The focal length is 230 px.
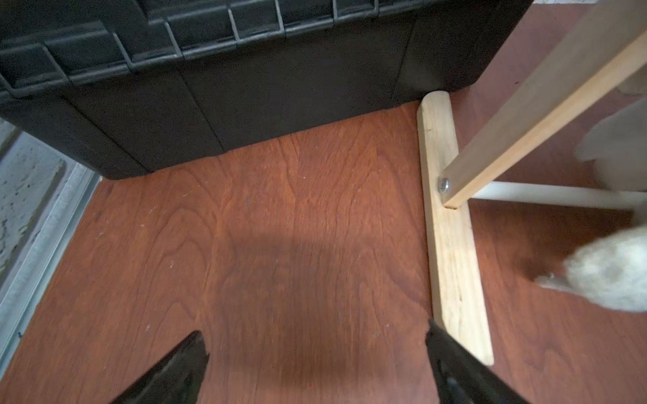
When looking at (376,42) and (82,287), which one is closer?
(376,42)

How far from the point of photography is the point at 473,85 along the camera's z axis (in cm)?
24.9

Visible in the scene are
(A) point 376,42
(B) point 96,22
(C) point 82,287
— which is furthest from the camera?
(C) point 82,287

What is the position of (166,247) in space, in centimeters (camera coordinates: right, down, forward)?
(-13.1, 3.1, 19.5)

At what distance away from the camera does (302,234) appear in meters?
0.195

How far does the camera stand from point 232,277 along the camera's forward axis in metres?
0.182

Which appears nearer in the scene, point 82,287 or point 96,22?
point 96,22

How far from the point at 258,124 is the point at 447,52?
0.554 ft

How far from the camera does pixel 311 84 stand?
0.581 feet

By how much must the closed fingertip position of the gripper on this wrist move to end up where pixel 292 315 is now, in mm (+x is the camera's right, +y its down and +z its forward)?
(-19, 25, 74)

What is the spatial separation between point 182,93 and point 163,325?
15.7cm

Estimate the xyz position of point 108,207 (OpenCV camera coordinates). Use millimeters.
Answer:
(-195, -1, 210)

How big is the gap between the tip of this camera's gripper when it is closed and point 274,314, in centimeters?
8.6

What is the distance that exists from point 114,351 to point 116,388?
0.023 metres

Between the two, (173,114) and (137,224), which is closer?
(173,114)

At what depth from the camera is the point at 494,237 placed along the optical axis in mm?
185

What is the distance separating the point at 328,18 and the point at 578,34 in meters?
0.112

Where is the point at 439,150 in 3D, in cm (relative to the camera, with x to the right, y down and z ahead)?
(10.7, -4.8, 20.0)

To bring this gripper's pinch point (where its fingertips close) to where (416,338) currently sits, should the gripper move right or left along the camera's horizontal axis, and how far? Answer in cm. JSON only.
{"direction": "right", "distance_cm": 6.9}

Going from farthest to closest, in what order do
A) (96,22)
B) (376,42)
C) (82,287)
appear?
1. (82,287)
2. (376,42)
3. (96,22)

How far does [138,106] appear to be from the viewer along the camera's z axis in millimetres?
148

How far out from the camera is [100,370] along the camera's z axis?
159 mm

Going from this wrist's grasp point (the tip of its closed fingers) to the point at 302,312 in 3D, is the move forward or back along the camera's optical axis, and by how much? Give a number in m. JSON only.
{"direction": "forward", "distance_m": 0.075}

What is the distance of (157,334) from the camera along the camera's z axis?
168 millimetres

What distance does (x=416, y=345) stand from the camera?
15.9 cm

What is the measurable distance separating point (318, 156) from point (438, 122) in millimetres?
117

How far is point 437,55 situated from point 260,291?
0.758 feet
